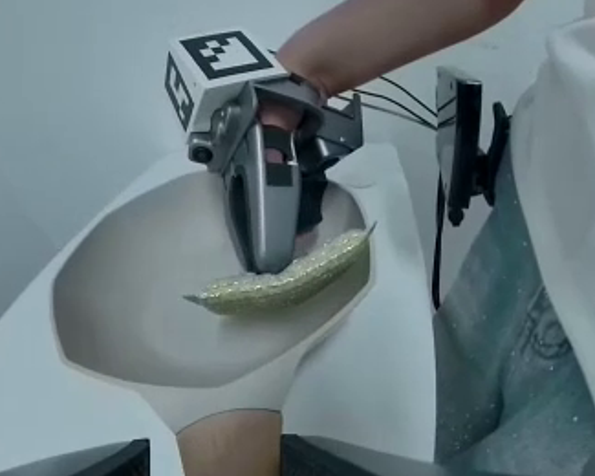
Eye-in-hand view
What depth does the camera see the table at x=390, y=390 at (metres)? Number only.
0.214
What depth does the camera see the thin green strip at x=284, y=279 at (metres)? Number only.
0.163
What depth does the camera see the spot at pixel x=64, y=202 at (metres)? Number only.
0.879
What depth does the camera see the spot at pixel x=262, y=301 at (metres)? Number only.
0.161
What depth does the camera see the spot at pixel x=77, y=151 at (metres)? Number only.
0.747
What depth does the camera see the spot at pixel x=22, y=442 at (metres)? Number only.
0.147
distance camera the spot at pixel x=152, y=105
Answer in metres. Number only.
0.671
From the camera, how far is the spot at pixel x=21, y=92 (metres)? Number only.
0.604
